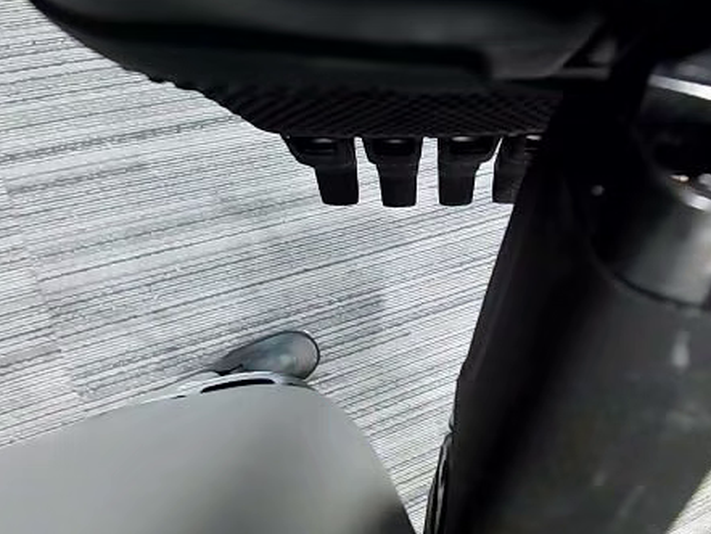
1. Range to point (694, 523)?
Estimated at 69.2 centimeters.
2. 7 centimeters — is point (250, 29) closer than that to the camera?
Yes.
3. Can you tell how far point (473, 486) is from the camera?
About 7.0 centimeters from the camera.
4. Estimate depth: point (113, 234).
About 58.0 centimeters.
